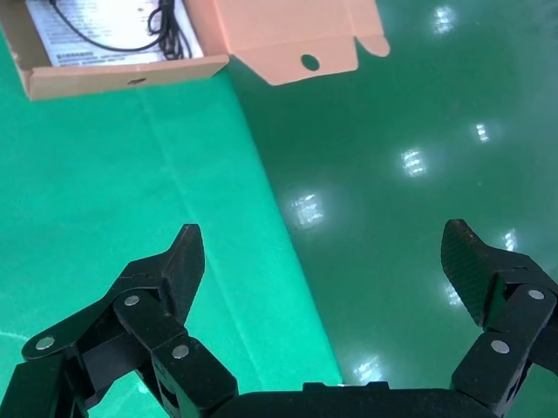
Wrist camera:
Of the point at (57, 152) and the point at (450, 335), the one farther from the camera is the point at (450, 335).
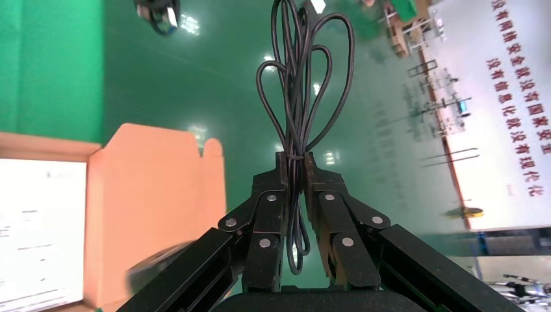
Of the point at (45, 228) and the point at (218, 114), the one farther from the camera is the point at (218, 114).
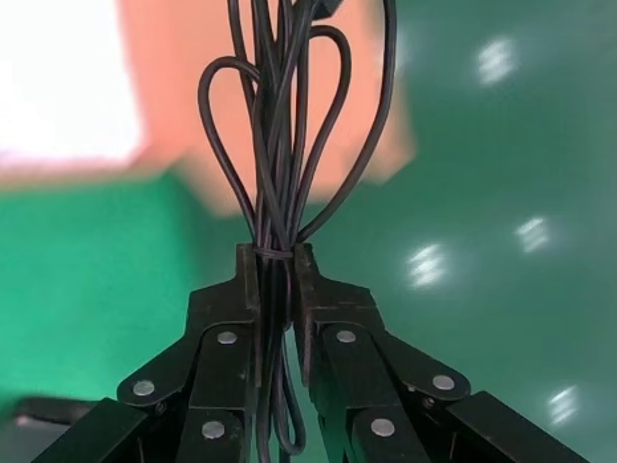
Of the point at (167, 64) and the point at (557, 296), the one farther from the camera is the point at (557, 296).
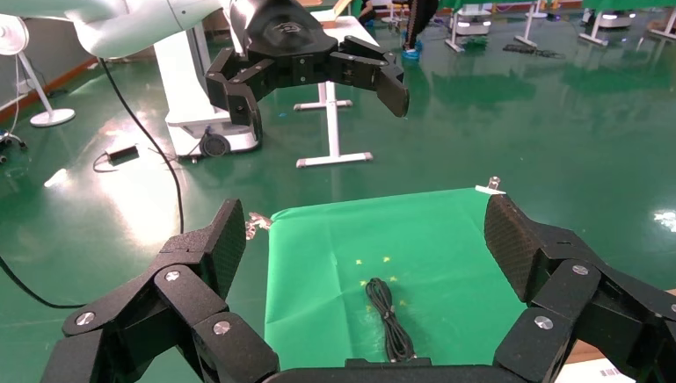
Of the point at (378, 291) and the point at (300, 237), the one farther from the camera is the point at (300, 237).
